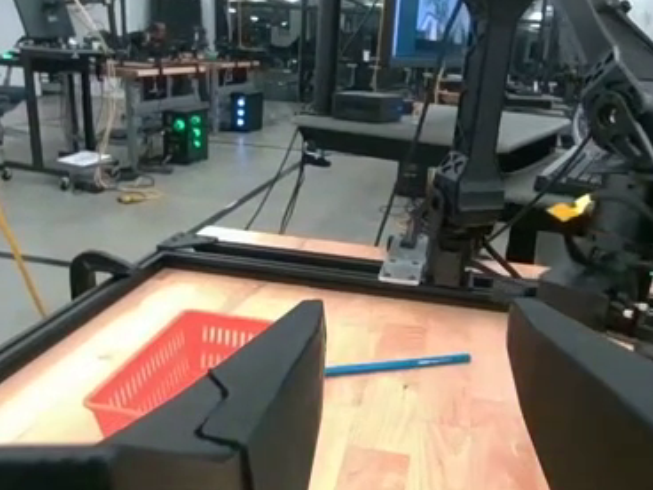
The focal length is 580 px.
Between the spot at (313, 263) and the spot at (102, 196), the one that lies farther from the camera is the spot at (102, 196).
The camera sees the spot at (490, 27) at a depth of 58 cm.
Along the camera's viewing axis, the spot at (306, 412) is 9 cm out.
